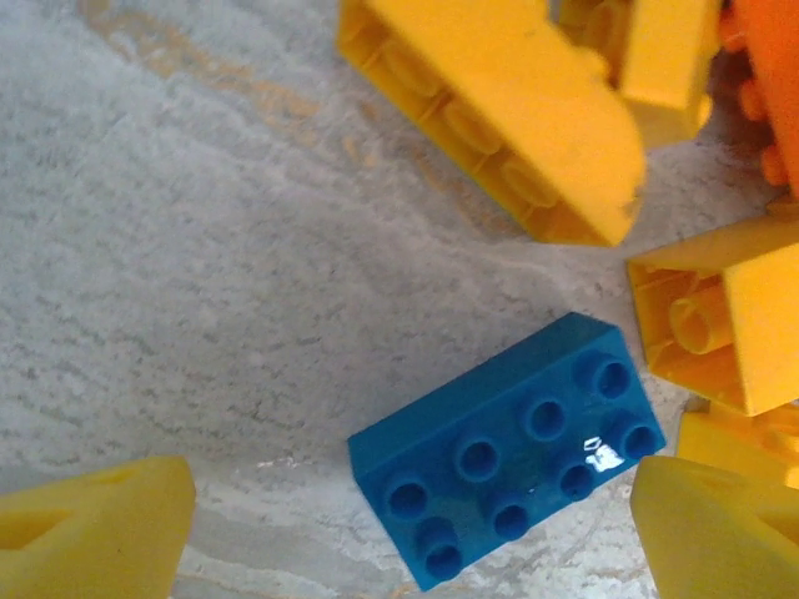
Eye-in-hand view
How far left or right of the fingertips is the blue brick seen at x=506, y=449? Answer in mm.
right by 19
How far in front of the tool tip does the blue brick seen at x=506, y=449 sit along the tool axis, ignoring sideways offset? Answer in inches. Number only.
0.4
